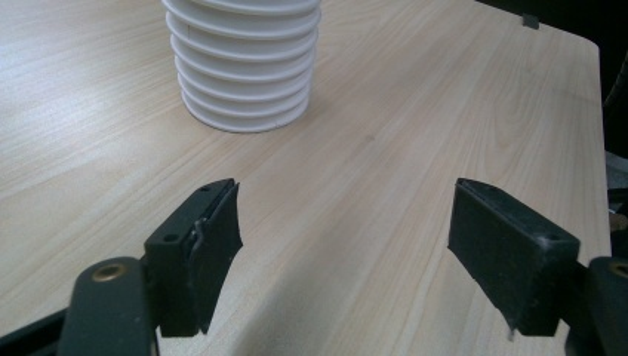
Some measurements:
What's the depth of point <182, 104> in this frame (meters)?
The depth is 0.211 meters.

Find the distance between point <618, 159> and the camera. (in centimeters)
Roughly 132.2 centimeters from the viewpoint.

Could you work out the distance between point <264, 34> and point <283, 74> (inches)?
Close to 1.1 inches.

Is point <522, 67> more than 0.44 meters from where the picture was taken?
no

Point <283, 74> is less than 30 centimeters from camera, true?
yes

